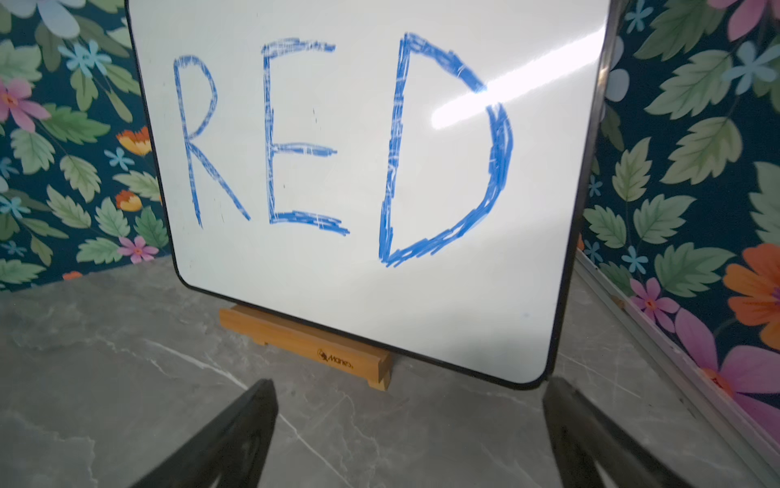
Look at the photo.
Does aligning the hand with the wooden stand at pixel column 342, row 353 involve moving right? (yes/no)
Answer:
No.
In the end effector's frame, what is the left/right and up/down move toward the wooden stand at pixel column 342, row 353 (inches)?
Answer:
2.1 to the left, 4.1 down
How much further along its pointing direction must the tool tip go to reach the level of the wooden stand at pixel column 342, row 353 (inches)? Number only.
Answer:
4.3
